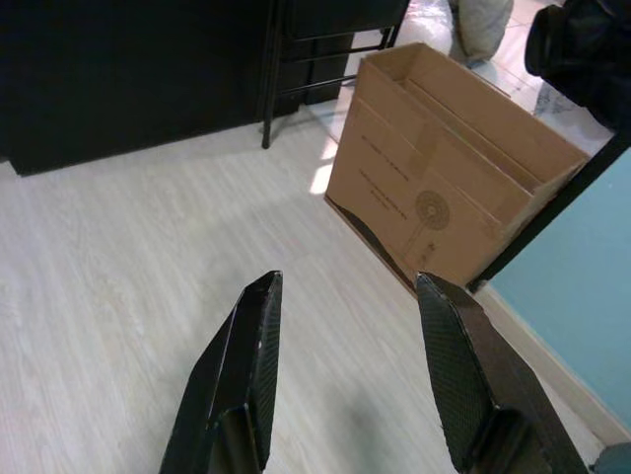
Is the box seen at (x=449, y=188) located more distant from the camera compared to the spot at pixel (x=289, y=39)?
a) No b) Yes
a

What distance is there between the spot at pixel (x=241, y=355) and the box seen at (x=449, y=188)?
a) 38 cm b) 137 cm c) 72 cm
c

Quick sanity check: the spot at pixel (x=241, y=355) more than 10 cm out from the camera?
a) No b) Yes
a

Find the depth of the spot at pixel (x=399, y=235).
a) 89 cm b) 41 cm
a

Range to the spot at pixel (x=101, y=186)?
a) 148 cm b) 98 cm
b

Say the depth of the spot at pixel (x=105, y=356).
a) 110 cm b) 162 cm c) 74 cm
c

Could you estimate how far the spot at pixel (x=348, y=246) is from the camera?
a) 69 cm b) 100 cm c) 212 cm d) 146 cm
b

